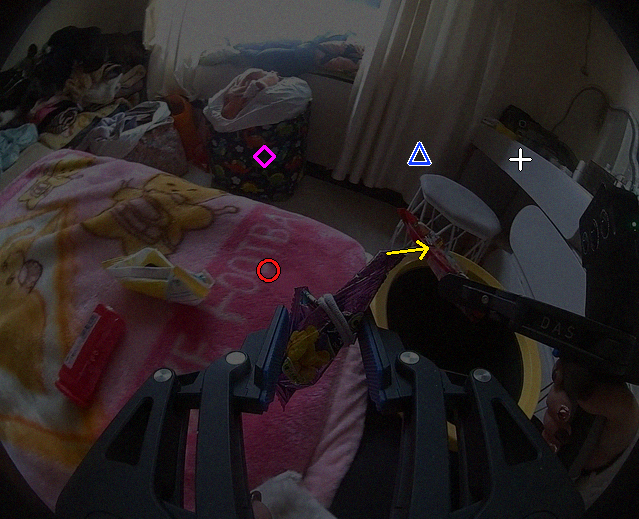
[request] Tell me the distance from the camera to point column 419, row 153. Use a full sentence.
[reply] Point column 419, row 153 sits 117.1 cm from the camera.
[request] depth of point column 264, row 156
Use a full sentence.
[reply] The distance from the camera to point column 264, row 156 comes out to 102.4 cm.
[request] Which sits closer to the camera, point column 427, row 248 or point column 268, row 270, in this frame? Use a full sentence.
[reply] Between point column 427, row 248 and point column 268, row 270, the one that comes first in depth is point column 427, row 248.
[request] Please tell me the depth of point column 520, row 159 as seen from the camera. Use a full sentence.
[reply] The camera sees point column 520, row 159 at a depth of 63.5 cm.
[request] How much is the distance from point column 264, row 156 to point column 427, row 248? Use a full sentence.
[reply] The real-world distance between point column 264, row 156 and point column 427, row 248 is approximately 101.0 cm.
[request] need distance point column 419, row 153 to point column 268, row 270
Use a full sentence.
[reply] The segment joining point column 419, row 153 and point column 268, row 270 has a length of 121.9 cm.
